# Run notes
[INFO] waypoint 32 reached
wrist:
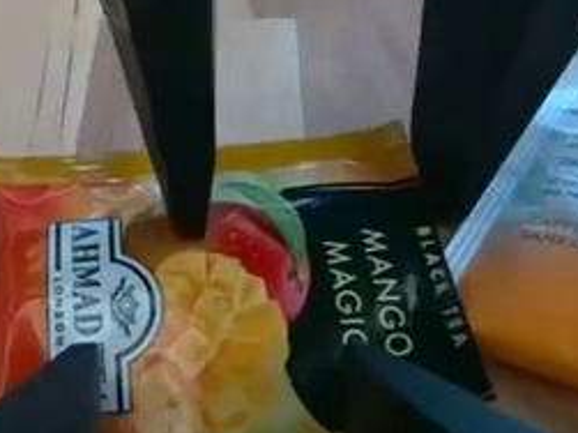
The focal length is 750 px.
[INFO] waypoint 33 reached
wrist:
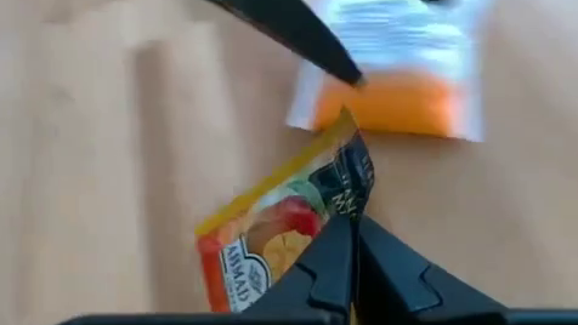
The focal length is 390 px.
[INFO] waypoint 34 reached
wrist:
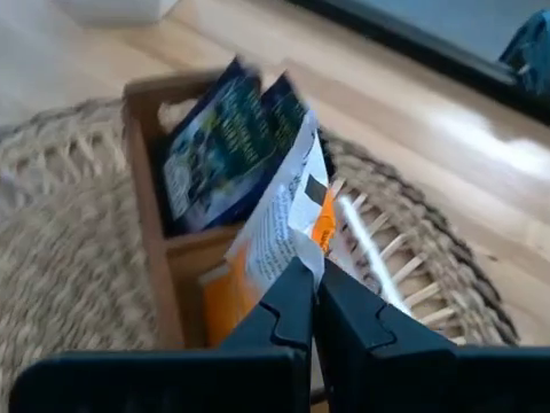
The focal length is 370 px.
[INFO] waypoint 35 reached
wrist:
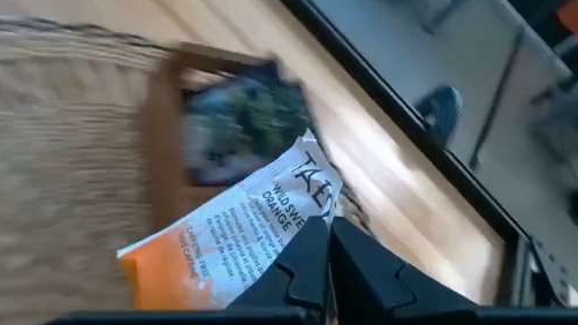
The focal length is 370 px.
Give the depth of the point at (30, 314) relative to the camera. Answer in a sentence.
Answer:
The point at (30, 314) is at a depth of 16.8cm.
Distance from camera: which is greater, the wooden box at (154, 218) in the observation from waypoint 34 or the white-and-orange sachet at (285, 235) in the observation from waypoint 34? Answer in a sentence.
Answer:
Of the two, the wooden box at (154, 218) in the observation from waypoint 34 and the white-and-orange sachet at (285, 235) in the observation from waypoint 34, the farther is the wooden box.
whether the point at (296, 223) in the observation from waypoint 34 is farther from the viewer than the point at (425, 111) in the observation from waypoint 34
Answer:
No
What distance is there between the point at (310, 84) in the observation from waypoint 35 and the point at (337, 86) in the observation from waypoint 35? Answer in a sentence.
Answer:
The distance separating the point at (310, 84) in the observation from waypoint 35 and the point at (337, 86) in the observation from waypoint 35 is roughly 3.7cm.
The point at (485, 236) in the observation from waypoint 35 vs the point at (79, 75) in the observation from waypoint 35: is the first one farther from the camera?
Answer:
Yes
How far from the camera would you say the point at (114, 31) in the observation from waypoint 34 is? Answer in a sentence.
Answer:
The z-distance from the camera to the point at (114, 31) in the observation from waypoint 34 is 31.2cm.
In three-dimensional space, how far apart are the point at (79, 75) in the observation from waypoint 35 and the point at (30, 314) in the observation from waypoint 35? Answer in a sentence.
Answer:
Between the point at (79, 75) in the observation from waypoint 35 and the point at (30, 314) in the observation from waypoint 35, the distance is 14.3cm.
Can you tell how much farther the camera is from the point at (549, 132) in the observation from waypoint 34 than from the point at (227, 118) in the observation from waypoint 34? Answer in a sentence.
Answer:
The depth gap between the point at (227, 118) in the observation from waypoint 34 and the farther point at (549, 132) in the observation from waypoint 34 is 11.7cm.
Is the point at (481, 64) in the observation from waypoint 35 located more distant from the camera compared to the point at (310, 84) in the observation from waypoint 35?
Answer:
Yes
